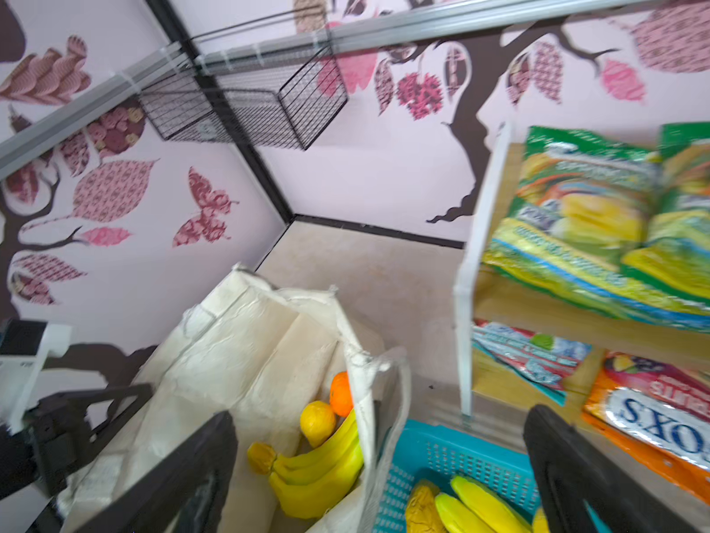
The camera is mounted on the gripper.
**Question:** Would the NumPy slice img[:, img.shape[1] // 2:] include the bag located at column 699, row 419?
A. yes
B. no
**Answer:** A.

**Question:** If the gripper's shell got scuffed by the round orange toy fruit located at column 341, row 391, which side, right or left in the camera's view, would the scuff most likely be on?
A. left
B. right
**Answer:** A.

